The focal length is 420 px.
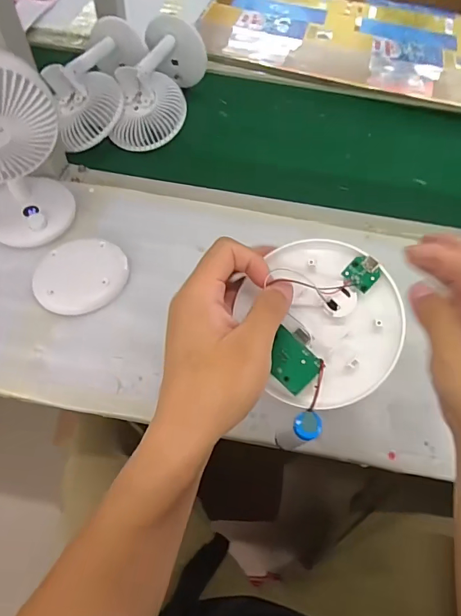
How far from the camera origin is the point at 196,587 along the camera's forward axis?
0.48 metres

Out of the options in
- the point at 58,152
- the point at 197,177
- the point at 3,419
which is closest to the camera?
the point at 58,152

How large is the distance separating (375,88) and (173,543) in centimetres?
79.0

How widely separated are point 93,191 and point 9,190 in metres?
0.10

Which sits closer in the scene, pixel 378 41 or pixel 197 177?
pixel 197 177

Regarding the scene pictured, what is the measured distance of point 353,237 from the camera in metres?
0.57

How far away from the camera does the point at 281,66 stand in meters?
0.77

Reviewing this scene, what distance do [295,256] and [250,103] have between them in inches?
21.04

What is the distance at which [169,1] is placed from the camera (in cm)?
86.2

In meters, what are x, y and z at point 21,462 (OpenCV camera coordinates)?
(-0.733, 0.541, 1.462)

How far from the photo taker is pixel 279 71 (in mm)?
758

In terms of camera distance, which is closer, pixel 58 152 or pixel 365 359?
pixel 365 359

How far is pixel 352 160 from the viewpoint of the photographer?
67.7cm

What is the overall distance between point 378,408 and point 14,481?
143.5 centimetres

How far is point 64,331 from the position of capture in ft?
1.55

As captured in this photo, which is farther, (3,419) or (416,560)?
(3,419)

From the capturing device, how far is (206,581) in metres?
0.49

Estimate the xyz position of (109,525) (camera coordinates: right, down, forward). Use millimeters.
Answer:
(-74, 134, 257)

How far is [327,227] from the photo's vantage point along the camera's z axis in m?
0.58

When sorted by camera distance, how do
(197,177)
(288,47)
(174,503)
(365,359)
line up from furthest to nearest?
(288,47) > (197,177) > (365,359) > (174,503)

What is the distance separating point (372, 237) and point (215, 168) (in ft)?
0.88

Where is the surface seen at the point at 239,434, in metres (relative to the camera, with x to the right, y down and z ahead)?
(0.009, 0.125, 0.411)

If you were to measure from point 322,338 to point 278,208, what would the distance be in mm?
363
